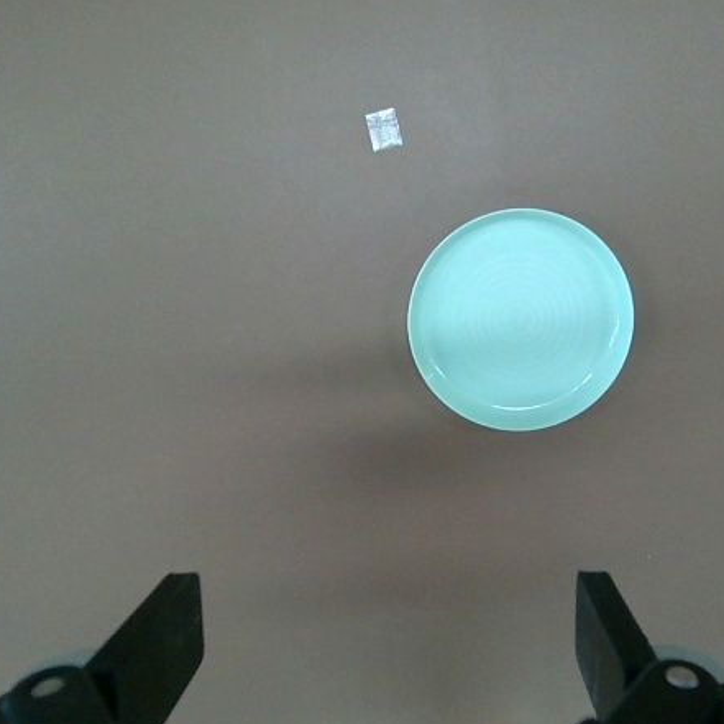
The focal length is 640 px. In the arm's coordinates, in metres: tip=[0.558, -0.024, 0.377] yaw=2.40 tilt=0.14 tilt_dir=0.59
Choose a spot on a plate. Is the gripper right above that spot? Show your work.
Plate: at (521, 299)
Spot straight below the gripper: (432, 319)
Offset right in the image ≈ 0.074 m
Offset up in the image ≈ 0.015 m
Image right, in the arm's axes = (cos(yaw), sin(yaw)) = (cos(2.40), sin(2.40)) = (-0.737, 0.675)
Image up, in the arm's axes = (-sin(yaw), cos(yaw)) = (-0.675, -0.737)
Move = offset right * image right + offset up * image up = 0.074 * (-0.737, 0.675) + 0.015 * (-0.675, -0.737) = (-0.065, 0.039) m
Target = tip + move = (0.558, -0.024) + (-0.065, 0.039) = (0.493, 0.015) m
Distance to move = sqrt((-0.065)^2 + 0.039^2) = 0.076 m
Lined up (within 0.02 m)? 0.076 >= 0.02, so no
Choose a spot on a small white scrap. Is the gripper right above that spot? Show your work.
Small white scrap: at (383, 125)
Spot straight below the gripper: (432, 319)
Offset right in the image ≈ -0.035 m
Offset up in the image ≈ 0.157 m
Image right, in the arm's axes = (cos(yaw), sin(yaw)) = (cos(2.40), sin(2.40)) = (-0.737, 0.675)
Image up, in the arm's axes = (-sin(yaw), cos(yaw)) = (-0.675, -0.737)
Move = offset right * image right + offset up * image up = -0.035 * (-0.737, 0.675) + 0.157 * (-0.675, -0.737) = (-0.080, -0.139) m
Target = tip + move = (0.558, -0.024) + (-0.080, -0.139) = (0.478, -0.163) m
Distance to move = sqrt((-0.080)^2 + (-0.139)^2) = 0.160 m
Lined up (within 0.02 m)? 0.160 >= 0.02, so no
